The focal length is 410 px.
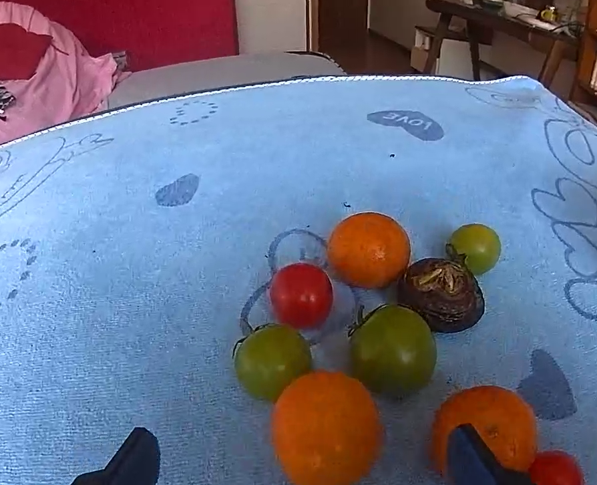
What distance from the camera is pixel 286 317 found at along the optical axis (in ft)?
0.57

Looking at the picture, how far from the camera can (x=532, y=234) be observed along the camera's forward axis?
0.770 feet

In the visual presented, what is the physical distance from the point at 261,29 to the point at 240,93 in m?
2.91

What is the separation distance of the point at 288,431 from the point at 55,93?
61.48 inches

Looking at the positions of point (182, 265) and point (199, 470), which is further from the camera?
point (182, 265)

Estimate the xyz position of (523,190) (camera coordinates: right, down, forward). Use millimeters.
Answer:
(166, -45, 274)

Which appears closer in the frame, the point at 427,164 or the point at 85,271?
the point at 85,271

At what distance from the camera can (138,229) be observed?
9.47 inches

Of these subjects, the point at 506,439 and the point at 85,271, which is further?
the point at 85,271

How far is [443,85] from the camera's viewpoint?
46.6 cm

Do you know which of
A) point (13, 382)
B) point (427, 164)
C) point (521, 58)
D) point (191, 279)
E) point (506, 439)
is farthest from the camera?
point (521, 58)

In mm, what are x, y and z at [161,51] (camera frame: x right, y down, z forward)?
(-950, -1389, 2592)

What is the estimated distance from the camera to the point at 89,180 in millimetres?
291

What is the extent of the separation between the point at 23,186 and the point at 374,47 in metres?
4.35

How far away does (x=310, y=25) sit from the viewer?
9.976ft

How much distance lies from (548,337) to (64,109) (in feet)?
5.01

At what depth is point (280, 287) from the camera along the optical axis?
17.5 cm

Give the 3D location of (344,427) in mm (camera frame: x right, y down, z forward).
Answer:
(14, 55, 114)

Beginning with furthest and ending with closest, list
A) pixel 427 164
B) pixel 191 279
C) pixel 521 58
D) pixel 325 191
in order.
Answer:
pixel 521 58 → pixel 427 164 → pixel 325 191 → pixel 191 279

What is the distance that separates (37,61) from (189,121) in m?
1.44

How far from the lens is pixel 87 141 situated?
1.173 feet

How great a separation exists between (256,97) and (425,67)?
260.8cm

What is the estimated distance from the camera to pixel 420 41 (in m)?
2.71
